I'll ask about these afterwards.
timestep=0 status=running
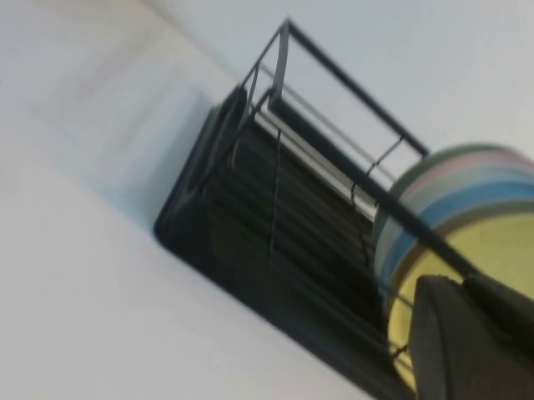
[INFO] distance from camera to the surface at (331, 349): 405 millimetres
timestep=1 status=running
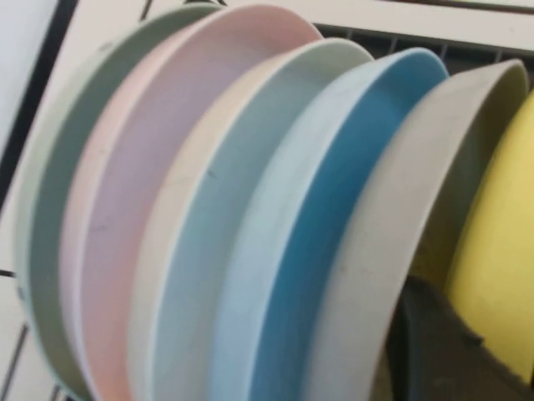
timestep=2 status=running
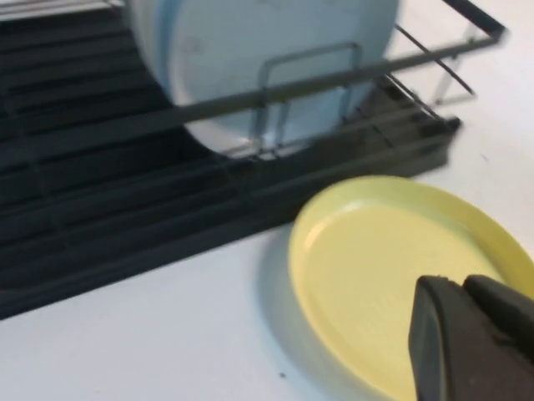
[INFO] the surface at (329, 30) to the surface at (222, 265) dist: 187 millimetres
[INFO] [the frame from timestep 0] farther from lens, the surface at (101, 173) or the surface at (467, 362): The surface at (101, 173)
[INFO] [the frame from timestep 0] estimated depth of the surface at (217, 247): 387 millimetres
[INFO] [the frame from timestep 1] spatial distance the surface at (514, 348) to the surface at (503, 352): 3 millimetres
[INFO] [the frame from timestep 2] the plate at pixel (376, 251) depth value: 380 millimetres
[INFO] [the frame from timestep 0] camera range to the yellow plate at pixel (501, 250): 406 millimetres
